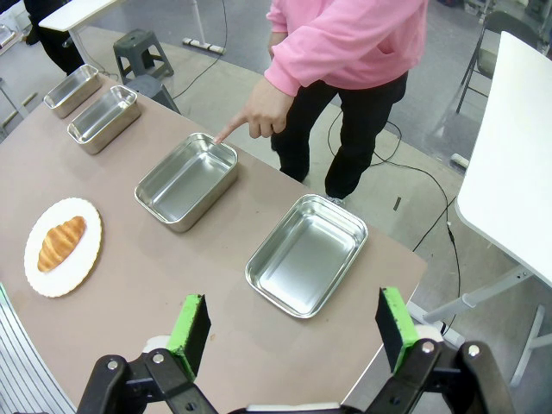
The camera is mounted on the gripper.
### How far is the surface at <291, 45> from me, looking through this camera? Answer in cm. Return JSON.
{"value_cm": 48.6}

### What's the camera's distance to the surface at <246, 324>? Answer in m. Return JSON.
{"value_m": 0.466}

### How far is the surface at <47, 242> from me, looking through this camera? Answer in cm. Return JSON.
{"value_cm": 50.8}

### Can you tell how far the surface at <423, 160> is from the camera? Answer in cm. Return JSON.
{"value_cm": 170.4}

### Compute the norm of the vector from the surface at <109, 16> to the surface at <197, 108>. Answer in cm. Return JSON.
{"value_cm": 273.8}

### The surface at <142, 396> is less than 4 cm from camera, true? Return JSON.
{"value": false}

